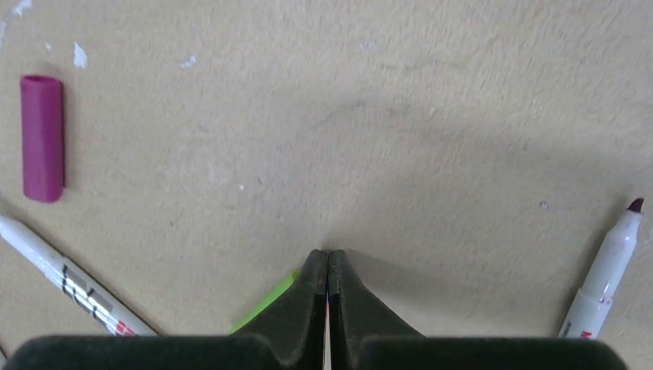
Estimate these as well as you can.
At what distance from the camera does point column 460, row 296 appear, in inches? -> roughly 6 in
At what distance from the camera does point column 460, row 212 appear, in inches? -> roughly 5 in
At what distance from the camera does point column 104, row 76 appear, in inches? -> roughly 6 in
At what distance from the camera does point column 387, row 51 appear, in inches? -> roughly 5 in
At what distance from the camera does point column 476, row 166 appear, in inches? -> roughly 5 in
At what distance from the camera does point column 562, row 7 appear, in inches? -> roughly 5 in
